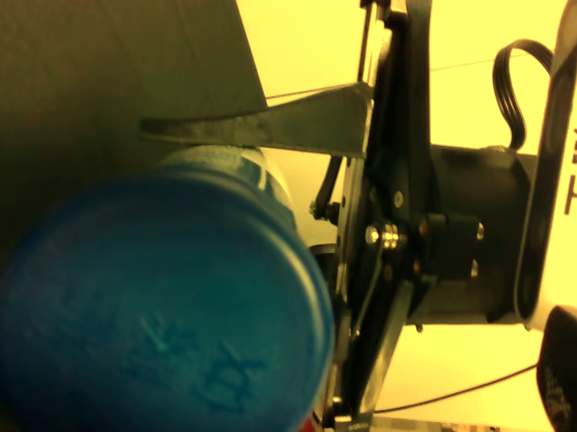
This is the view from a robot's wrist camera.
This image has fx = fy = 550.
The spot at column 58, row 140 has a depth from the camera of 33.1 cm.
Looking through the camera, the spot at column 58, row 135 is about 33.1 cm away.
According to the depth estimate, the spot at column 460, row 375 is 83.9 cm from the camera.
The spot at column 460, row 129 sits 76.9 cm from the camera.
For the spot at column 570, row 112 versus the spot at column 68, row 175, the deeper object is the spot at column 68, row 175.
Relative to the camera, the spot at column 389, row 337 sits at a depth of 19.7 cm.
